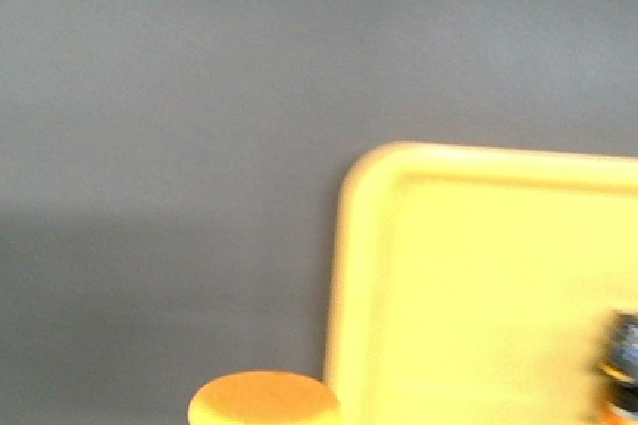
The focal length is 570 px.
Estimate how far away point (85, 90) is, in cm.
34.8
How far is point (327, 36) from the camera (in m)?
0.333
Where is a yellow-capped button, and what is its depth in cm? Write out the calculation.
Location: (262, 409)
Opposite edges: (187, 415), (340, 415)
Span in the image = 340 - 187 = 153 px
Real span ≈ 3.9 cm
Depth = focal length × real span / span in the image = 570 × 3.9 / 153 = 14.5 cm
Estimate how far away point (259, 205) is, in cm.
36.3
